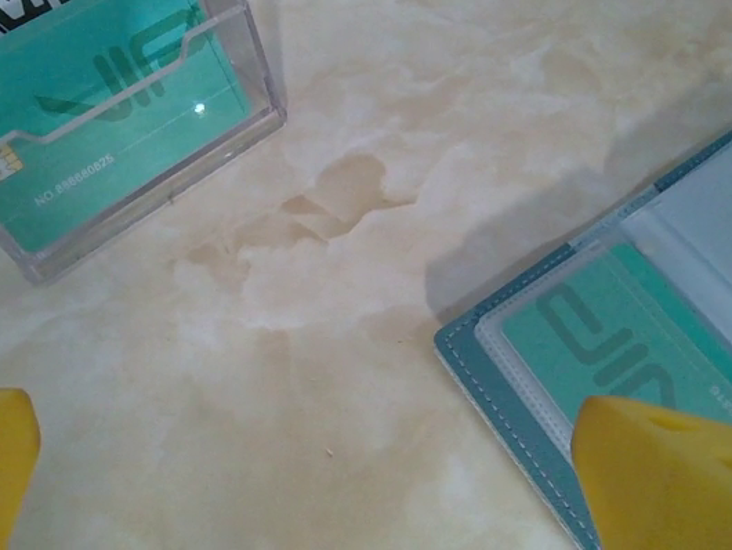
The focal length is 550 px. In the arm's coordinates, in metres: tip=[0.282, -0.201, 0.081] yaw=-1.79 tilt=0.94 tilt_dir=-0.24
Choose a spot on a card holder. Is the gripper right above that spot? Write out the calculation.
Card holder: at (696, 212)
Where the gripper would land: (295, 455)
Offset right in the image: about 0.132 m
Offset up in the image: about 0.074 m
Image right, in the arm's axes = (cos(yaw), sin(yaw)) = (cos(-1.79), sin(-1.79)) = (-0.217, -0.976)
Image up, in the arm's axes = (-sin(yaw), cos(yaw)) = (0.976, -0.217)
Move = offset right * image right + offset up * image up = 0.132 * (-0.217, -0.976) + 0.074 * (0.976, -0.217) = (0.044, -0.145) m
Goal = tip + move = (0.282, -0.201) + (0.044, -0.145) = (0.326, -0.346) m
Distance to move = sqrt(0.044^2 + (-0.145)^2) = 0.152 m
Lined up (within 0.02 m)? 0.152 >= 0.02, so no
